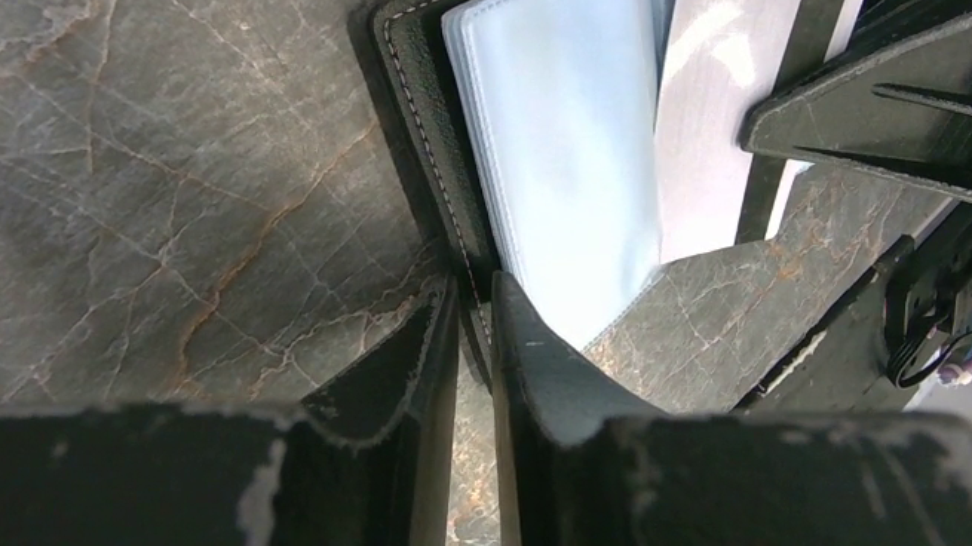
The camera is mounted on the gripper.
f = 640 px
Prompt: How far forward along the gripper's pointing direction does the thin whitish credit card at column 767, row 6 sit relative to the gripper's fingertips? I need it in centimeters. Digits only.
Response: 6.5

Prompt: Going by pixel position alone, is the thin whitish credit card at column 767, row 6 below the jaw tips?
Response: no

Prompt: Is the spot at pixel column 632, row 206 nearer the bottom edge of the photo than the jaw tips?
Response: no

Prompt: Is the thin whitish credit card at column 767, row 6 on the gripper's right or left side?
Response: right

